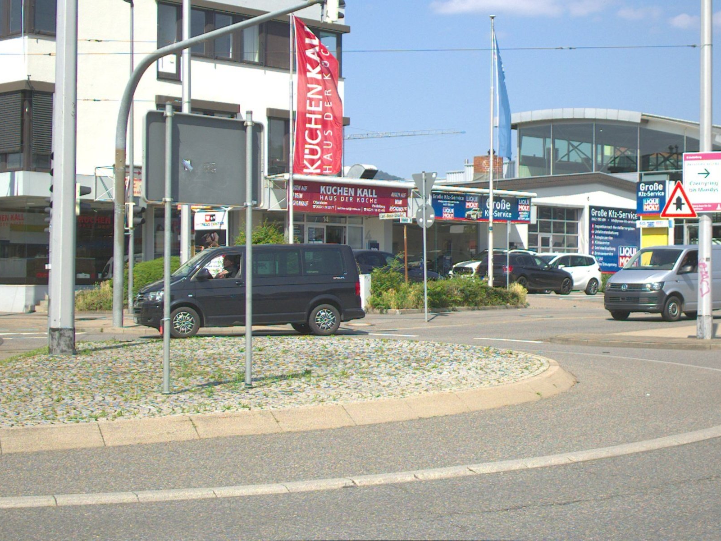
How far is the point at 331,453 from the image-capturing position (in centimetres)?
1145

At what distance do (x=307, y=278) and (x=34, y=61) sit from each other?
65.0ft

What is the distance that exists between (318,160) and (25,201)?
1313 centimetres

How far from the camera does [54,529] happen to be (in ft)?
28.5

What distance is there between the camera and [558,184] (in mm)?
66792

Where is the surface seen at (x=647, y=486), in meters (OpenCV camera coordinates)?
(1.90, 1.42, 10.20)

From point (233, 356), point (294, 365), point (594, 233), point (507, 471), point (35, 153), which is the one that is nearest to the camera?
point (507, 471)

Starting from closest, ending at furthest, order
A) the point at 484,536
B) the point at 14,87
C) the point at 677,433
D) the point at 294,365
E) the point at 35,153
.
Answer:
the point at 484,536 < the point at 677,433 < the point at 294,365 < the point at 14,87 < the point at 35,153

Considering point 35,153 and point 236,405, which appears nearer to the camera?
point 236,405

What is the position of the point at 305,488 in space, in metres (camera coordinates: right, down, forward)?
(-0.35, 1.38, 9.88)

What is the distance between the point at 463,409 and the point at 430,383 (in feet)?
4.56

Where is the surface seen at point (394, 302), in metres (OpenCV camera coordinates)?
(0.87, 0.82, 39.98)

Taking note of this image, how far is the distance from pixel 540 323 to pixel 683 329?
12.5ft

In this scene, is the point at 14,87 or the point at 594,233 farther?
the point at 594,233

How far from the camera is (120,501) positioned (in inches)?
366

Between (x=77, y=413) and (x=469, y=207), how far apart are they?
46428 millimetres

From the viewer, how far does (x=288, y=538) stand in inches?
328

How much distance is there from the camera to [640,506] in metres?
9.44

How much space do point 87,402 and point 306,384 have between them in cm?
252

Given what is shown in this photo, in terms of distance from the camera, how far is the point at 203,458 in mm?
11258

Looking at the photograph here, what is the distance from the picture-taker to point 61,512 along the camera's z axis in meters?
9.18

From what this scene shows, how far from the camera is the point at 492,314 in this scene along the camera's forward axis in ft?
129

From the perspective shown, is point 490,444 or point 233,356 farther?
point 233,356
